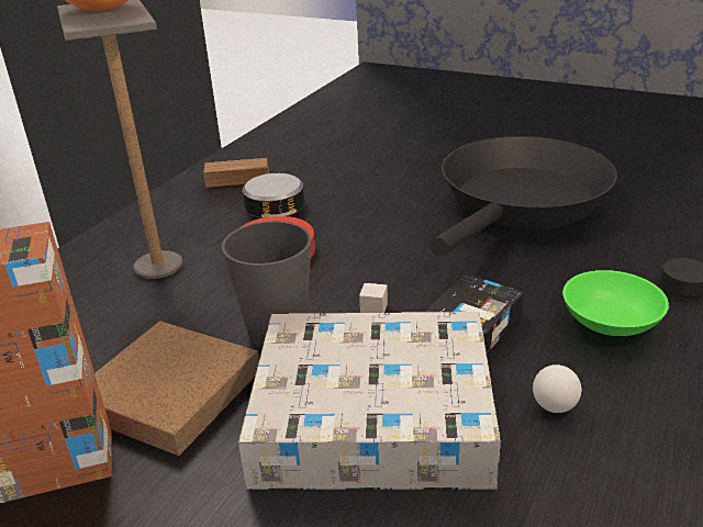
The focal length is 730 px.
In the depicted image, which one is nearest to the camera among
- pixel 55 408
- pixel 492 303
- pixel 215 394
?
pixel 55 408

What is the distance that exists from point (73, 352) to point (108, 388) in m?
0.137

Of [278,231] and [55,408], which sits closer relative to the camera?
[55,408]

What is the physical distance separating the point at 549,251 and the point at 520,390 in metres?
0.268

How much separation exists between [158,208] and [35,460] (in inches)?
20.60

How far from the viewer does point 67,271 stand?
36.32 inches

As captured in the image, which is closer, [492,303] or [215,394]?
[215,394]

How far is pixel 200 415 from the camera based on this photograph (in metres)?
0.660

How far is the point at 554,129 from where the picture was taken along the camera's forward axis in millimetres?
1258

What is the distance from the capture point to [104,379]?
0.698 m

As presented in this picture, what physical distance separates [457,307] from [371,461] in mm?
231

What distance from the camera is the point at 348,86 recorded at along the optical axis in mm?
1507

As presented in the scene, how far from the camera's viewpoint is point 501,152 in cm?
111.5

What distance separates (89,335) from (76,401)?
9.29 inches

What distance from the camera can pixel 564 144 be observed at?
1092 millimetres

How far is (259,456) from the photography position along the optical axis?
0.586 meters

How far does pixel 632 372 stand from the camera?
0.706 metres

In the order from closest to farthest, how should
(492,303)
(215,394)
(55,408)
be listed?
(55,408), (215,394), (492,303)

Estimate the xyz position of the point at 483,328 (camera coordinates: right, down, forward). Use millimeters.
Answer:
(132, 65, 729)

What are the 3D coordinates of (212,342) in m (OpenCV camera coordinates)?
(-0.139, 0.078, 0.739)

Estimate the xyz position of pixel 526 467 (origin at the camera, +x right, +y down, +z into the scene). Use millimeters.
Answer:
(147, 171, 611)

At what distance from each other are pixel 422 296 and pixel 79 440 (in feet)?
1.299
